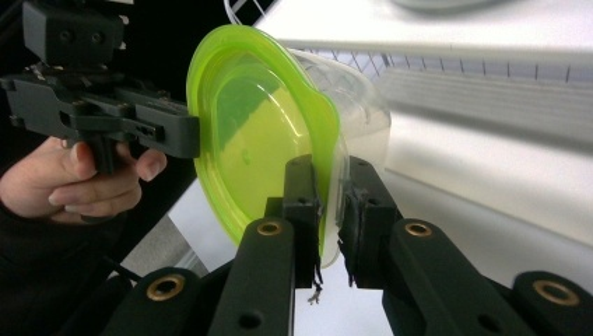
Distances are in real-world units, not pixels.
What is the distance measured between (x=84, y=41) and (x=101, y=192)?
0.098 meters

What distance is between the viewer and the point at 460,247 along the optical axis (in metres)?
0.283

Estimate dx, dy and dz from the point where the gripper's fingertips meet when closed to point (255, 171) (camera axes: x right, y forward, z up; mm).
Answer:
(-27, 21, 5)

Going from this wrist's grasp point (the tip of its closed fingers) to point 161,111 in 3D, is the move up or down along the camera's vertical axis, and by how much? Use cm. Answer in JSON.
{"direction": "up", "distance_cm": 3.6}

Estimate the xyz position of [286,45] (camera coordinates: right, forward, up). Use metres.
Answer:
(-0.009, 0.265, 0.107)

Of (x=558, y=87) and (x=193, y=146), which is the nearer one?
(x=193, y=146)

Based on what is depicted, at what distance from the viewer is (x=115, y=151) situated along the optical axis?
0.198m

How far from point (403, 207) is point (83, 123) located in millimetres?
296

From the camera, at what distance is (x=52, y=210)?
222mm

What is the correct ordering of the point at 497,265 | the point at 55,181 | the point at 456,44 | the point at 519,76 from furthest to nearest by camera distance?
1. the point at 519,76
2. the point at 497,265
3. the point at 55,181
4. the point at 456,44

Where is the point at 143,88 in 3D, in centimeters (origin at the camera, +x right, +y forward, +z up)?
(-10.5, 20.8, 5.4)

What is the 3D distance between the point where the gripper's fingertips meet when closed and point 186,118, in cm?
8.3

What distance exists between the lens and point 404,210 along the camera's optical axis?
33.1 cm

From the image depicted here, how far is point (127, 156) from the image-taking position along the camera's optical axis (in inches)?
8.02

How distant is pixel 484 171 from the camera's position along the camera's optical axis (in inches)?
11.61

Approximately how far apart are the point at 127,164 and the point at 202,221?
30.8 cm

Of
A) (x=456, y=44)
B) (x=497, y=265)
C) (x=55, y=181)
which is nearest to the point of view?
(x=456, y=44)

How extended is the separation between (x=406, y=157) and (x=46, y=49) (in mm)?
329

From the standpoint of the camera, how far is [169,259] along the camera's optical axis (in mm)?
1355

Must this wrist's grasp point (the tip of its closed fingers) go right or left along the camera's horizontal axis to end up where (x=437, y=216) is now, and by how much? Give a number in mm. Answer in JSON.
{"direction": "right", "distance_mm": 136}

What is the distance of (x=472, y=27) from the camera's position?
0.506 ft

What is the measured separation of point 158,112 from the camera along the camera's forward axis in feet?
0.519

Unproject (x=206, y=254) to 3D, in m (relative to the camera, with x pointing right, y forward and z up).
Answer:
(-0.134, 0.453, -0.129)

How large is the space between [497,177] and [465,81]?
5.33 inches

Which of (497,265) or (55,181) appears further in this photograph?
(497,265)

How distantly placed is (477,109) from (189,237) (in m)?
0.443
